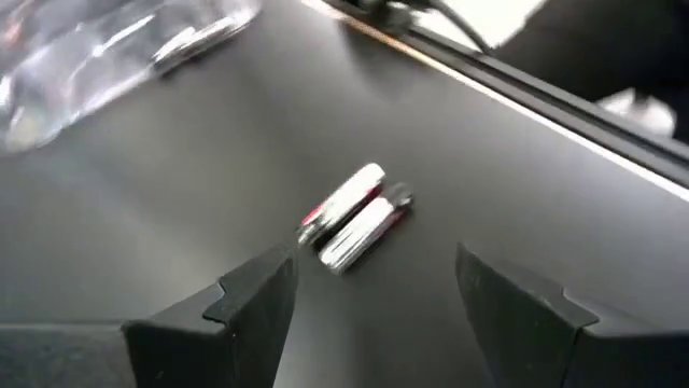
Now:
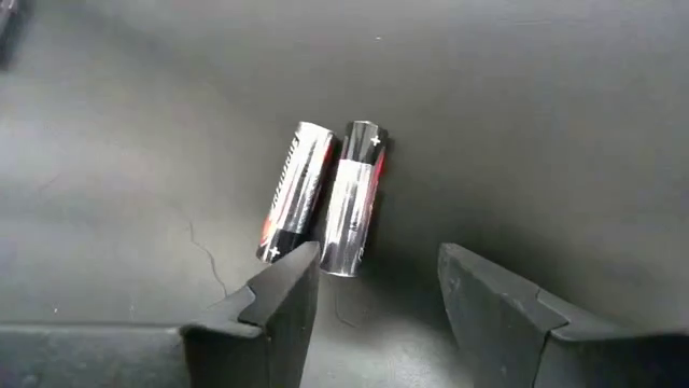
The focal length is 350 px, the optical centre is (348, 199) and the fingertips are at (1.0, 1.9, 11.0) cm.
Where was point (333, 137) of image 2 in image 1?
[381, 183]
